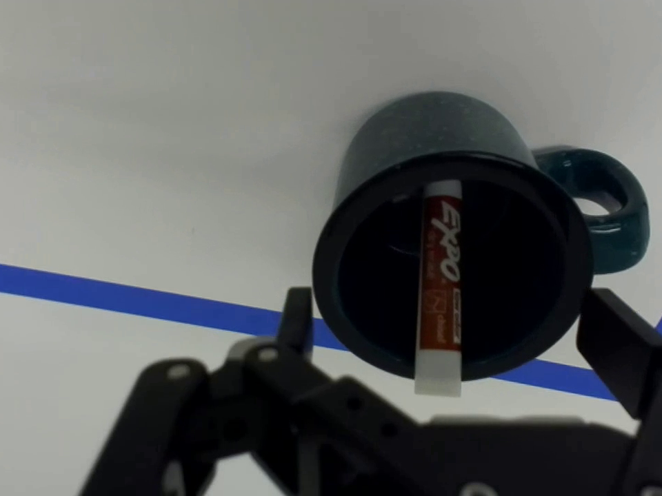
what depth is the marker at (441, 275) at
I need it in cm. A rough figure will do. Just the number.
21

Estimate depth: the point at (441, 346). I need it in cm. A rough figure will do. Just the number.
20

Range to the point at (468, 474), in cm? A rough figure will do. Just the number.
7

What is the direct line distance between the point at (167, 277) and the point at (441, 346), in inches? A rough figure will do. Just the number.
7

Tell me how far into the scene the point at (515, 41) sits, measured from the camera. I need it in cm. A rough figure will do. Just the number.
23

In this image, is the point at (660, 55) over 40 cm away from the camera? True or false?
False.

